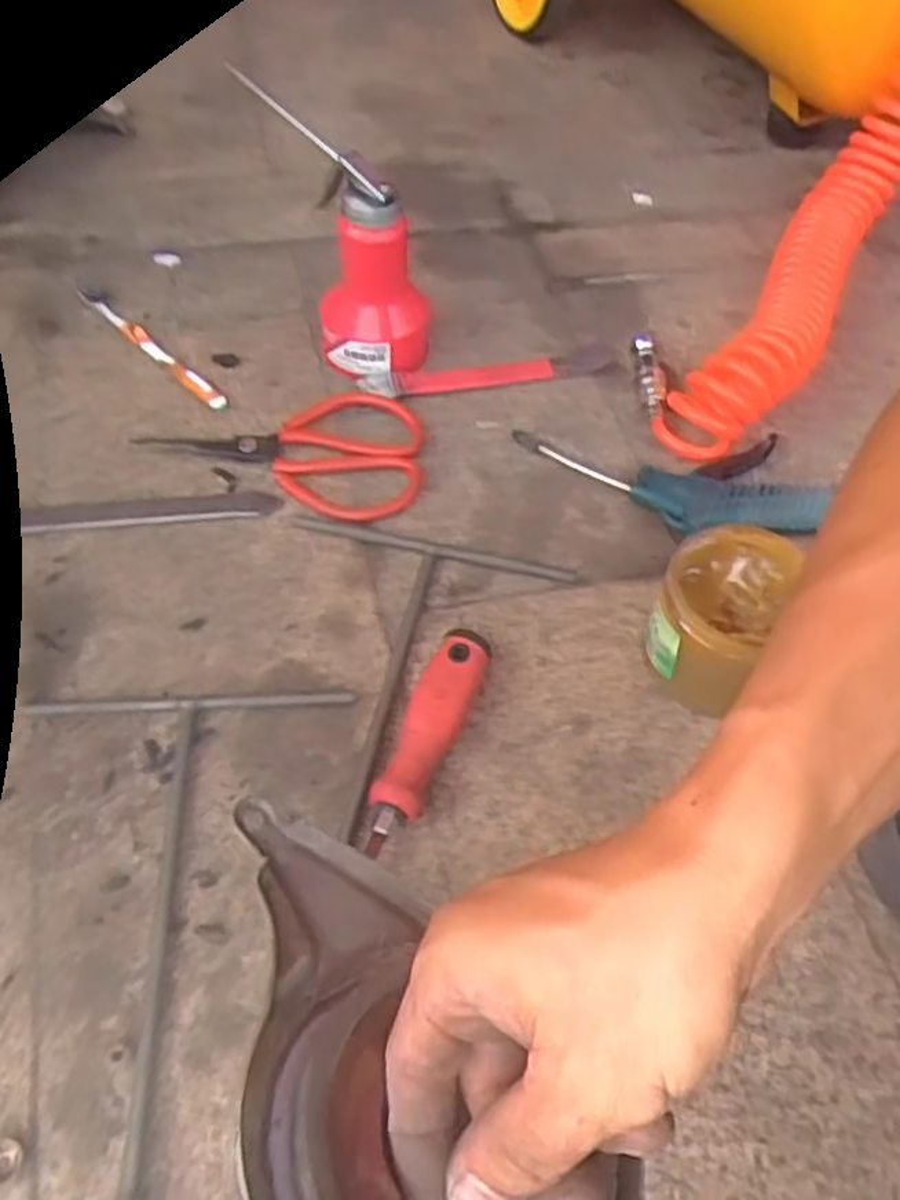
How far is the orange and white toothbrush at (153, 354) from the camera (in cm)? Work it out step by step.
Edges: (79, 288), (226, 409)
Real span across the view: about 13.9 cm
Apparent span = sqrt((226 - 79)^2 + (409 - 288)^2) = 190 px
Focal length: about 940 px
Distance from the camera = focal length * real span / apparent span = 940 * 13.9 / 190 = 68.8 cm
